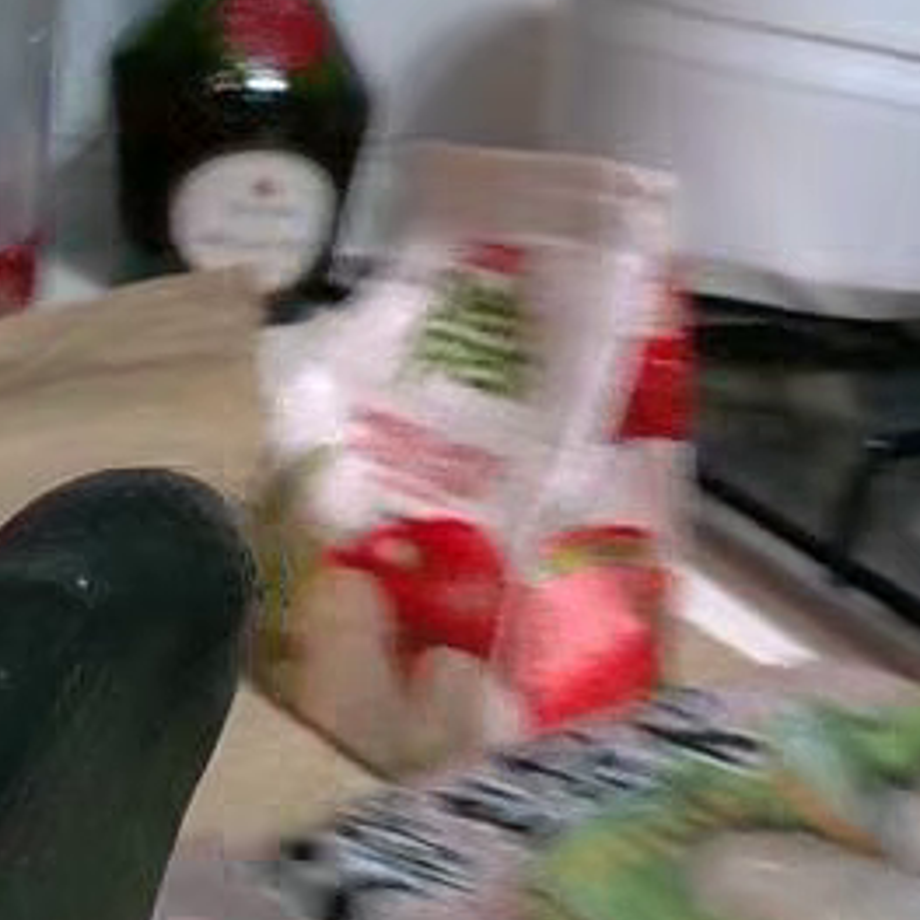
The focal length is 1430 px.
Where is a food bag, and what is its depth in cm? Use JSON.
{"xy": [470, 508], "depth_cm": 24.8}
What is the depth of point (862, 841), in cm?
21.9
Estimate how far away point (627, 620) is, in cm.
25.8
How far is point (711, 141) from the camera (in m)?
0.481
